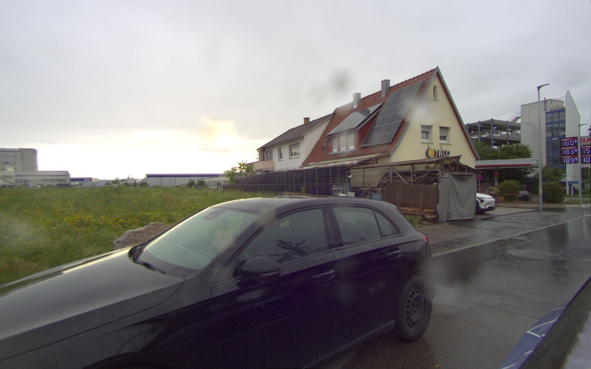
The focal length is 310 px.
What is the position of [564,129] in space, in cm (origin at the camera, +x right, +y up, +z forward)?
(5668, 1031, 6332)

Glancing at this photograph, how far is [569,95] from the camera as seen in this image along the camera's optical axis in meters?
62.3

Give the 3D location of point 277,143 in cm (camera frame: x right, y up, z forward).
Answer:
(-167, 418, 3573)

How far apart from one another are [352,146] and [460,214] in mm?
11955

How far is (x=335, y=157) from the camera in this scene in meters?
24.5

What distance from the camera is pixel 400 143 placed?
63.2 ft

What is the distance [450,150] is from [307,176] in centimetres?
1009

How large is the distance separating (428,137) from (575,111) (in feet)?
227

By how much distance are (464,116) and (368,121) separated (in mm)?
6655

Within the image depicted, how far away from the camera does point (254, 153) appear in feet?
128

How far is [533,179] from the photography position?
5556cm

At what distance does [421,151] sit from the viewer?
66.8ft

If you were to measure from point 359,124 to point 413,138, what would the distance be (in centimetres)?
435

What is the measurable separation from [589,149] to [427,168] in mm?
36738

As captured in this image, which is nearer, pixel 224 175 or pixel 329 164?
pixel 329 164

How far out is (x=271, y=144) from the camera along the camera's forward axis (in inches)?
1420

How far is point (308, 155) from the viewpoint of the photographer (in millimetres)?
29904

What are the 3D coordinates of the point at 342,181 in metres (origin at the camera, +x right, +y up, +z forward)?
(3.04, -0.04, 18.21)

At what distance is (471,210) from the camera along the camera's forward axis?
43.5ft

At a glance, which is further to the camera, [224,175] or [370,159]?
[224,175]

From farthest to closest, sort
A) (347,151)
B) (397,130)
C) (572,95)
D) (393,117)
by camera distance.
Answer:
(572,95)
(347,151)
(393,117)
(397,130)

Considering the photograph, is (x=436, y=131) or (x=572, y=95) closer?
(x=436, y=131)

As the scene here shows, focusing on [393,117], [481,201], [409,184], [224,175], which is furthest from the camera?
[224,175]
